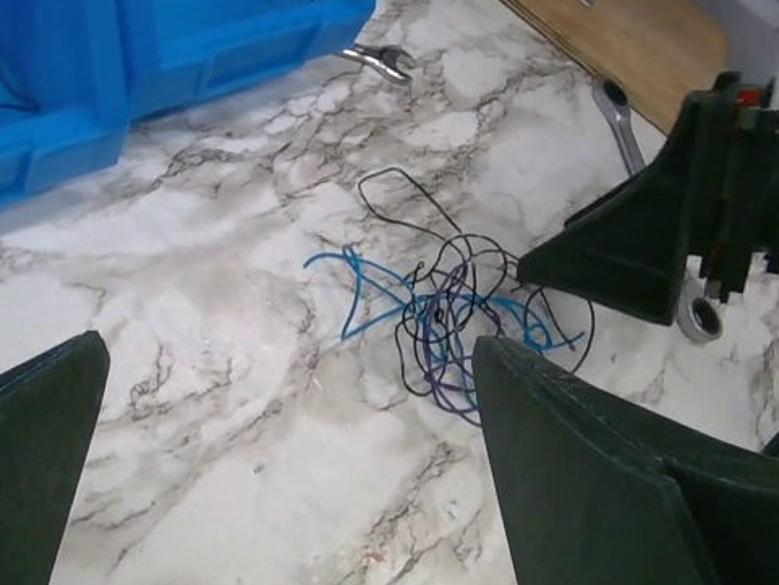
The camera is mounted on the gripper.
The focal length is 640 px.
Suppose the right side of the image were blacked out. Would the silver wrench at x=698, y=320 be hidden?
yes

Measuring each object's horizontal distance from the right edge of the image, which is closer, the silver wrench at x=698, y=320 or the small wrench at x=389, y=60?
the silver wrench

